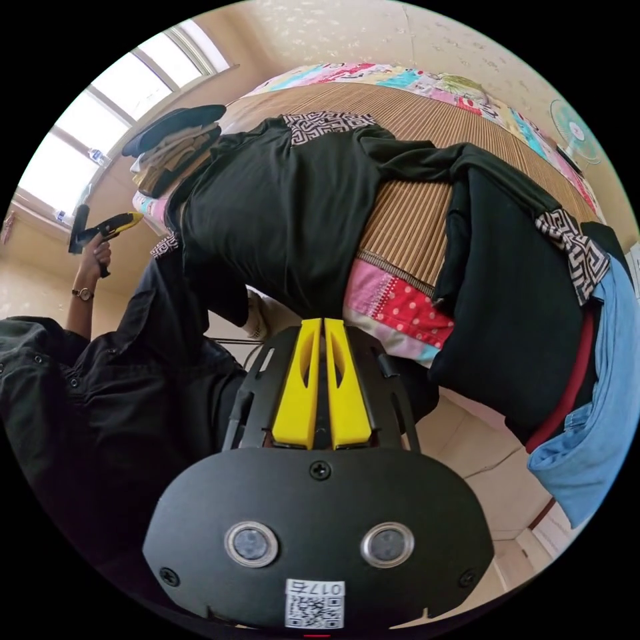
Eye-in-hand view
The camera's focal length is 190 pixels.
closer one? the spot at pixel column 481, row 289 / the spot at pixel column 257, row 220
spot at pixel column 481, row 289
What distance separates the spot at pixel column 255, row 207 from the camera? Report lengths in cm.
37.2
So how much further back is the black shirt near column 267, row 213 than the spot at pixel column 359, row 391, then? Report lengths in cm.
28.7
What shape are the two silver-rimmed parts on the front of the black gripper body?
They are round.
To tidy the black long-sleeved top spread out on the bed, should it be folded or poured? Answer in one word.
Folded
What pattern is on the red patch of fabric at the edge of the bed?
It has light polka dots.
